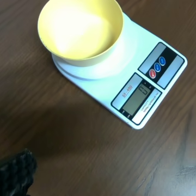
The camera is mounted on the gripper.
Report fingertip-to-white scale located at [153, 86] range. Measure in cm.
20.5 cm

Looking down from my wrist, is the pale-yellow bowl located at [80, 30] off to my left?
Yes

How far is the pale-yellow bowl located at [80, 30] beyond where the jaws currently end, along the gripper axis in cm?
23.2 cm

How far is the pale-yellow bowl located at [80, 30] from the tool's pointing line, up or down, in the wrist camera image in cm?
4.5 cm up

